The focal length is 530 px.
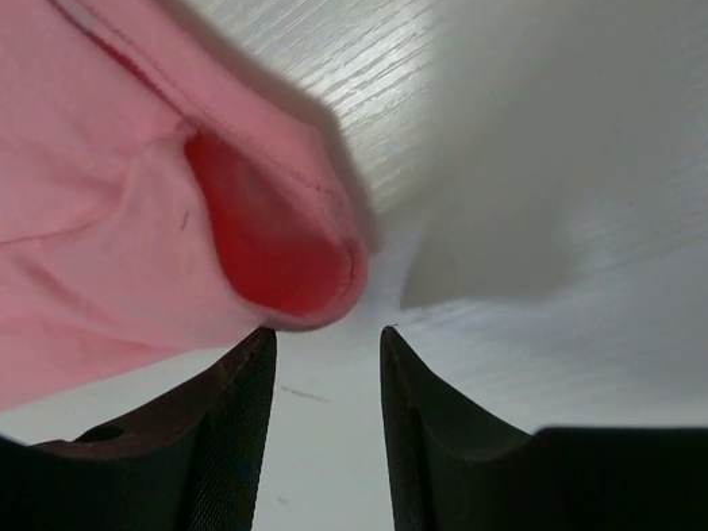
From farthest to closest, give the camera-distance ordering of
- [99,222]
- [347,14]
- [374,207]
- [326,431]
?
[326,431] > [99,222] > [374,207] > [347,14]

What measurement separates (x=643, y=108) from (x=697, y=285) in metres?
0.045

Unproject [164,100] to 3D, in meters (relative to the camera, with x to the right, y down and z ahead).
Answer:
(-0.052, -0.046, 0.146)

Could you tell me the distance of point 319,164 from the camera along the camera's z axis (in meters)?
0.138

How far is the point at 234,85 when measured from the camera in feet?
0.445

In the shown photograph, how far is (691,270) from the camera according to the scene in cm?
12.4

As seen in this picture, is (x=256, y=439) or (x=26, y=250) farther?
(x=26, y=250)

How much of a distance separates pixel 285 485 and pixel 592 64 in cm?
19.2

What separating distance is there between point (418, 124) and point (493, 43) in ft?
0.080

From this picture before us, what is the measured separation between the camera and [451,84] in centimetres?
12.0

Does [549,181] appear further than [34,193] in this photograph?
No

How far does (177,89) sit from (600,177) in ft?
0.358

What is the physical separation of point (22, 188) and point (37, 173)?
10 millimetres

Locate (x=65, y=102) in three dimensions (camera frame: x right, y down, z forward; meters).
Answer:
(-0.085, -0.048, 0.155)

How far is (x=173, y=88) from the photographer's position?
5.61 inches

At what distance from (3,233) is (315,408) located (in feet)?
0.425

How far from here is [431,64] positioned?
120mm

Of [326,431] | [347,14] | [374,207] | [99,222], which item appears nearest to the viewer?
[347,14]

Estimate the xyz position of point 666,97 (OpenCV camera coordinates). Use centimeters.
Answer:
(6.4, -3.4, 10.8)

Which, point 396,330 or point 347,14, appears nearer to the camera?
point 347,14

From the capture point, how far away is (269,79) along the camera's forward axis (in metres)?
0.134

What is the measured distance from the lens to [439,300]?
0.151 metres

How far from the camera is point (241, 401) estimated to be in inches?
4.08
